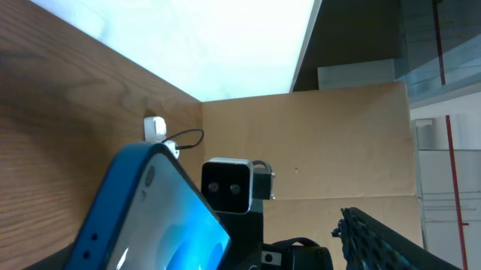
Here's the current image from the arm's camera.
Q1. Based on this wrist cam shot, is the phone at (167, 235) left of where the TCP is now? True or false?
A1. True.

